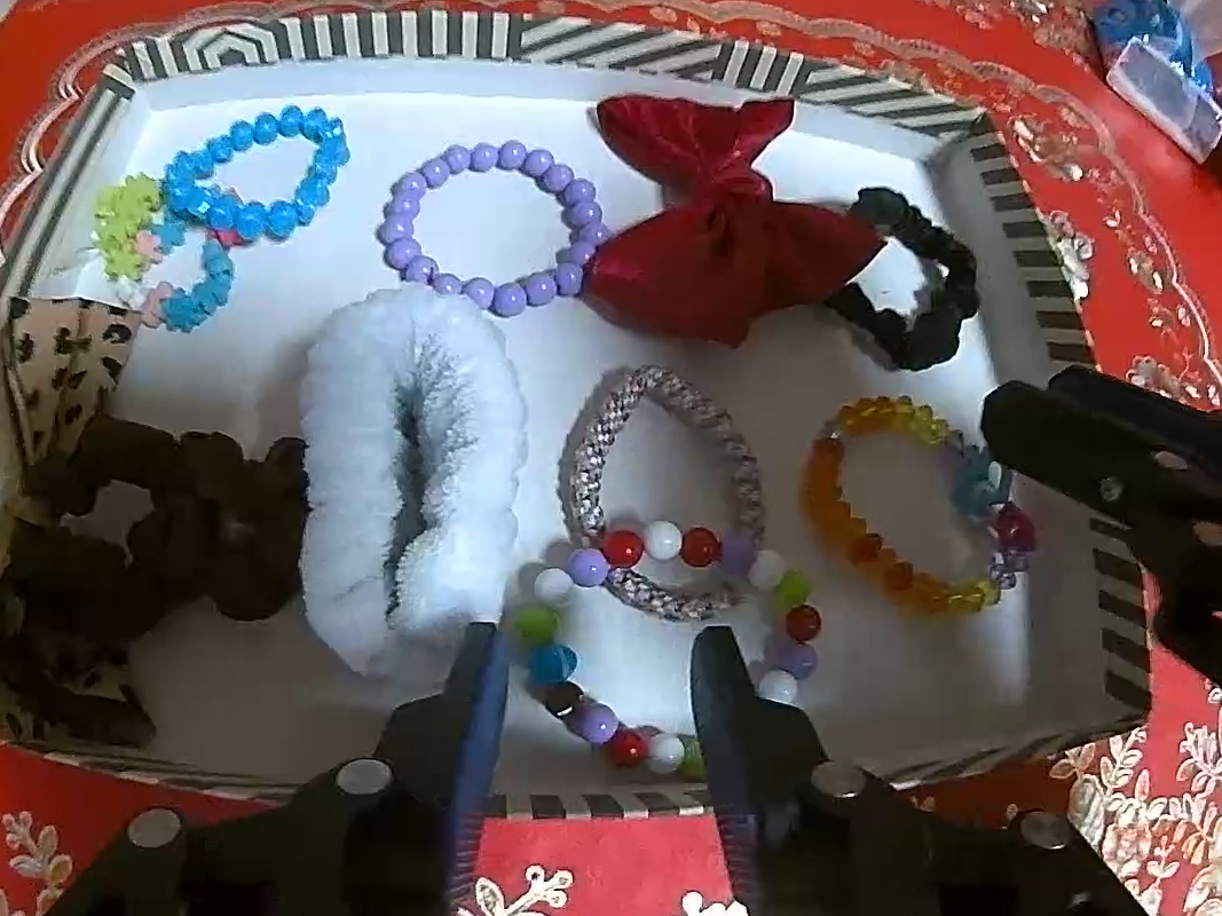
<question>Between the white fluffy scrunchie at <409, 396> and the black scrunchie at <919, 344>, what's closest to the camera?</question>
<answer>the white fluffy scrunchie</answer>
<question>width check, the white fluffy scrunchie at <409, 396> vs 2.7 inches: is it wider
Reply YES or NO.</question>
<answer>NO</answer>
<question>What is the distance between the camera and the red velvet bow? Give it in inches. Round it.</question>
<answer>8 inches</answer>
